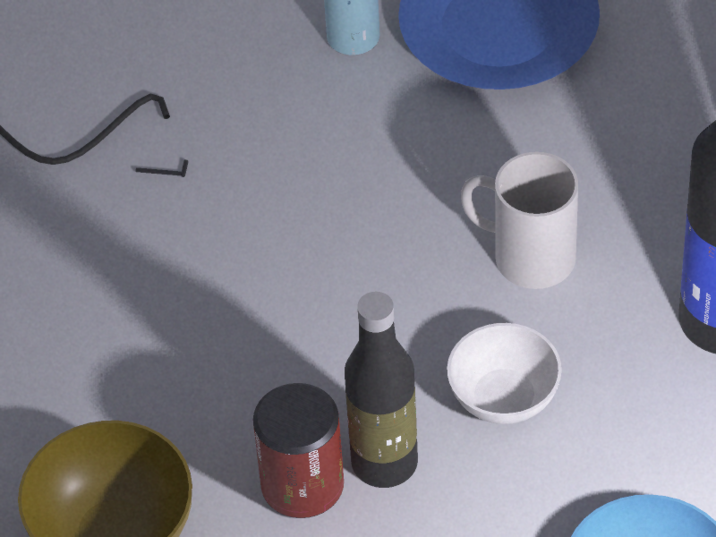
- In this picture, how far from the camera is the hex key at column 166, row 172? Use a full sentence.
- The camera's distance to the hex key at column 166, row 172 comes out to 2.79 m.
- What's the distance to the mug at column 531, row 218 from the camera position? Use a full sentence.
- Measured from the camera, the mug at column 531, row 218 is 2.61 m away.
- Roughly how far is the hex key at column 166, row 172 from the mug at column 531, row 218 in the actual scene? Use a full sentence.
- A straight line from the hex key at column 166, row 172 to the mug at column 531, row 218 would be 0.39 m long.
